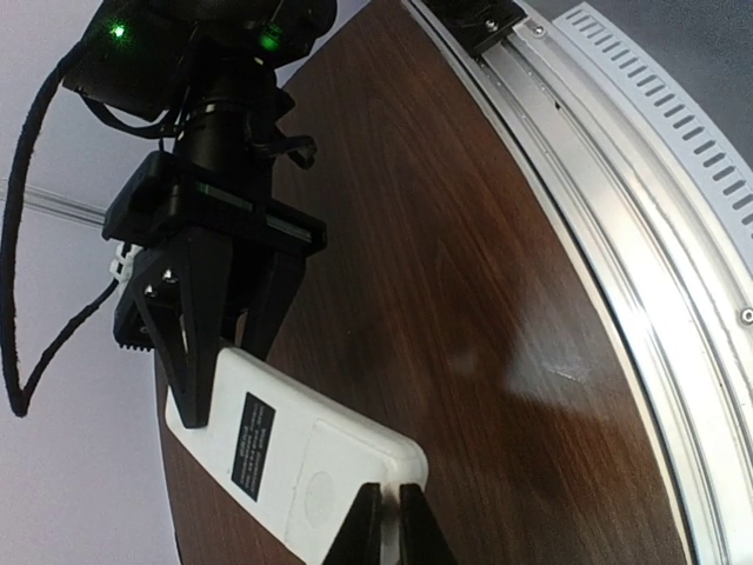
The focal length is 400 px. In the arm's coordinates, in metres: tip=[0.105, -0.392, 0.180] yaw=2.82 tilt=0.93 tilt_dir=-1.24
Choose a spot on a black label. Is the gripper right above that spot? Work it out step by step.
Black label: pixel (257, 420)
Where the gripper would land: (390, 499)
Error right in the picture ≈ -0.052 m
Error up in the picture ≈ 0.018 m
Picture right, in the arm's axes = (cos(yaw), sin(yaw)) = (cos(2.82), sin(2.82)) = (-0.949, 0.316)
Picture up, in the arm's axes = (-sin(yaw), cos(yaw)) = (-0.316, -0.949)
Move = error right · picture right + error up · picture up = -0.052 · (-0.949, 0.316) + 0.018 · (-0.316, -0.949) = (0.044, -0.034) m
Goal = tip + move = (0.105, -0.392) + (0.044, -0.034) = (0.149, -0.426) m
Length of the move = √(0.044² + (-0.034)²) = 0.056 m
Lined up (within 0.02 m)? 0.056 ≥ 0.02, so no
